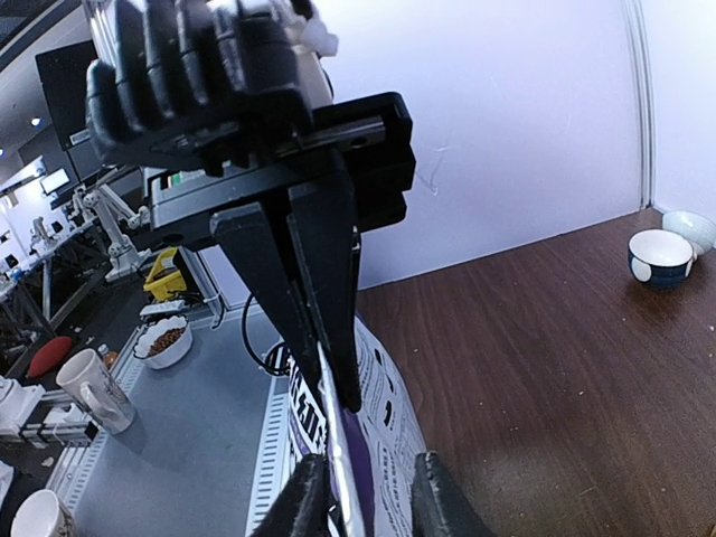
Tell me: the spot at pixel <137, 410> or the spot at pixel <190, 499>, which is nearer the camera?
spot at pixel <190, 499>
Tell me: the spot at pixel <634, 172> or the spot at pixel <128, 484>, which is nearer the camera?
spot at pixel <128, 484>
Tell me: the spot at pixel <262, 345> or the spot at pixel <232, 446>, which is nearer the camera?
spot at pixel <232, 446>
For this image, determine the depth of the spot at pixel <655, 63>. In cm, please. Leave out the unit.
53.6
